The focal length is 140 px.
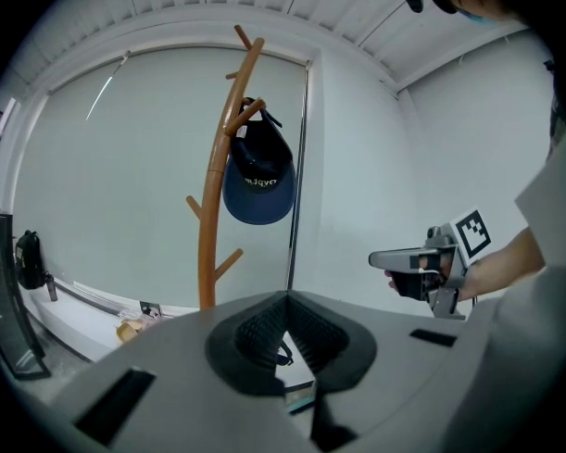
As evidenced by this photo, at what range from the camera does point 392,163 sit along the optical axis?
2.210 ft

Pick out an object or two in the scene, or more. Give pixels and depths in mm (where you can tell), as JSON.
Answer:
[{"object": "rack", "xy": [209, 230], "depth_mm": 221}, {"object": "cap", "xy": [258, 178]}]

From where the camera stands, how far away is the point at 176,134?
576mm

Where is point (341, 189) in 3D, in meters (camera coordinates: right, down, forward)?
(0.276, -0.175, 0.619)

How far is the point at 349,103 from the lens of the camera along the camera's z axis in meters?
0.588

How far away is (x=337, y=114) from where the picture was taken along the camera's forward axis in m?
0.584

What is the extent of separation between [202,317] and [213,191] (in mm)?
204

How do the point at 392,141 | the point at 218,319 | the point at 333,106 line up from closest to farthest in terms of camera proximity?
the point at 218,319
the point at 333,106
the point at 392,141

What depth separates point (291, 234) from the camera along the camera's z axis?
2.700 ft

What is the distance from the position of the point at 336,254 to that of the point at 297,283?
12.32 inches

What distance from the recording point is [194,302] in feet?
2.209

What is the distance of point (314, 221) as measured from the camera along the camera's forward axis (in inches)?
26.49

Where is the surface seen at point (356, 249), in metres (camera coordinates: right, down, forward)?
(0.373, 0.119, 0.661)

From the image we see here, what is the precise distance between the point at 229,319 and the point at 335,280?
0.697 meters

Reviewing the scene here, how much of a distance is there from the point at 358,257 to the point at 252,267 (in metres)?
0.580

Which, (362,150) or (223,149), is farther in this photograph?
(362,150)

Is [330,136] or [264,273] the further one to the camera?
[264,273]

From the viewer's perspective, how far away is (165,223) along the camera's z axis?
1.976 feet
